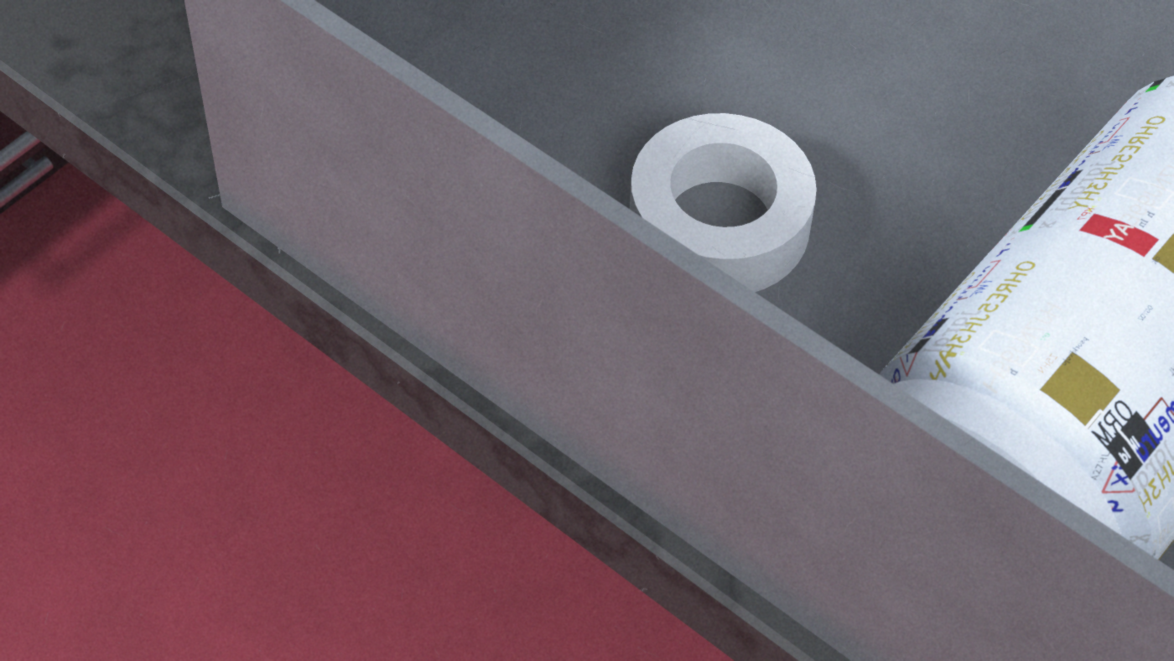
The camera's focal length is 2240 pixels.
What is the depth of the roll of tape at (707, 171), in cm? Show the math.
Actual size: about 5.7 cm
Edge pixels: (653, 136), (808, 238)
Apparent size = sqrt((808 - 653)^2 + (238 - 136)^2) = 186 px
Distance = focal length * actual size / apparent size = 2240 * 5.7 / 186 = 68.6 cm
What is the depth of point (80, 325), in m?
1.680
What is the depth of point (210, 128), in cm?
65.6
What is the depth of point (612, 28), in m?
0.729
